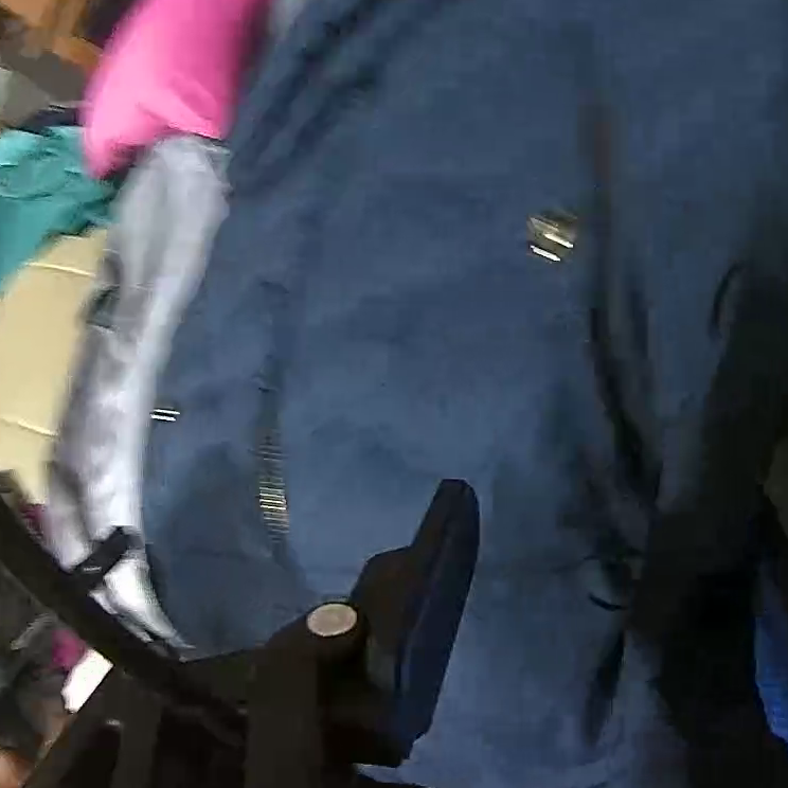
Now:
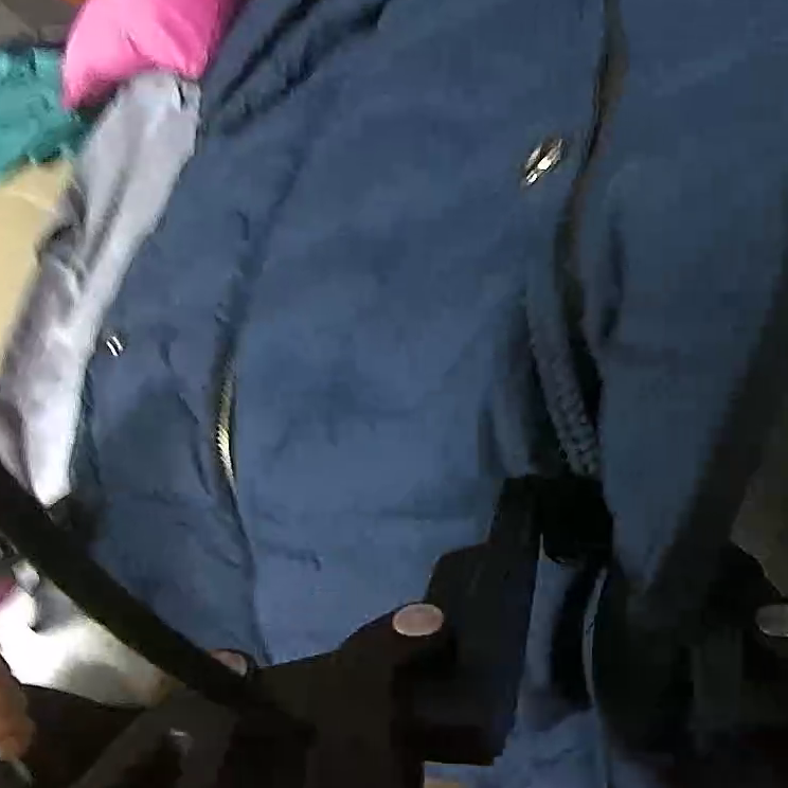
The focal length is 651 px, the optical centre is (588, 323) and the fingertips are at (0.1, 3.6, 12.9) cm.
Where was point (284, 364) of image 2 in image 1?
[325, 428]
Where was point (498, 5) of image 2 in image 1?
[487, 59]
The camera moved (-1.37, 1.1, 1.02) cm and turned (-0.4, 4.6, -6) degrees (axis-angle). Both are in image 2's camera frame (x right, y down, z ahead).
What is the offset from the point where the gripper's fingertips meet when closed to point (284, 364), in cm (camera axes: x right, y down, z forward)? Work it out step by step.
Same point in image 1: (325, 428)
Lens distortion: too large to triangulate
Depth ≈ 18.6 cm
Right of the camera ≈ -9.4 cm
Down from the camera ≈ 1.3 cm
Offset = (right, down, depth) − fingertips = (-9.4, 1.3, 18.6) − (0.1, 3.6, 12.9) = (-9.5, -2.3, 5.7) cm
Between the fingers? no
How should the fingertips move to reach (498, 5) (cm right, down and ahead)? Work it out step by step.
Same point in image 1: (487, 59)
Lens distortion: too large to triangulate
Depth ≈ 20.7 cm
Right of the camera ≈ -3.2 cm
Down from the camera ≈ -11.1 cm
Offset = (right, down, depth) − fingertips = (-3.2, -11.1, 20.7) − (0.1, 3.6, 12.9) = (-3.3, -14.7, 7.8) cm
Between the fingers? no
